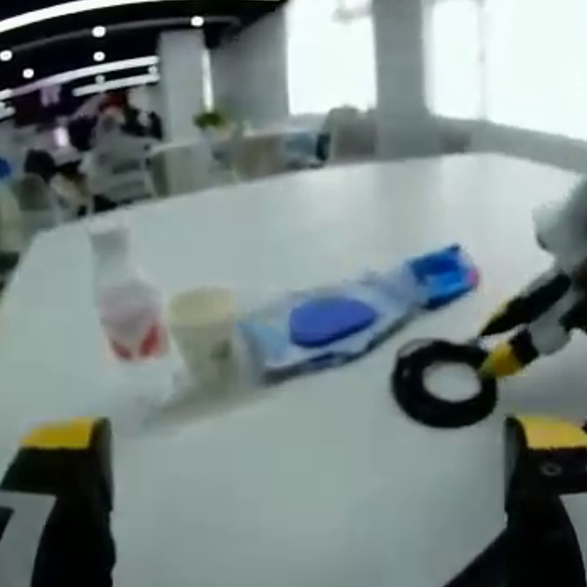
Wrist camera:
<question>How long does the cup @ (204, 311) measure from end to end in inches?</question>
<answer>3.6 inches</answer>
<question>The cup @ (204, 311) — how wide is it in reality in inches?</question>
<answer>2.2 inches</answer>
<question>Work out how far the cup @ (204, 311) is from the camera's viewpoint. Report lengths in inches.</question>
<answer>12.7 inches</answer>
